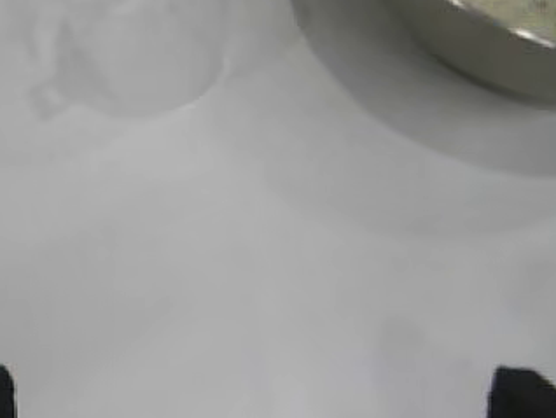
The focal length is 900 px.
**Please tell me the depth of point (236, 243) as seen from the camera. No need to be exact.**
Around 34 centimeters.

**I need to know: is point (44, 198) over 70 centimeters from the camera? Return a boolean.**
False

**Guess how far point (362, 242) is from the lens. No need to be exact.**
Around 35 centimeters.

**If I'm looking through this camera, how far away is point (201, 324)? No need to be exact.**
Around 33 centimeters.

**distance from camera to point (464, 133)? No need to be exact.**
Around 37 centimeters.

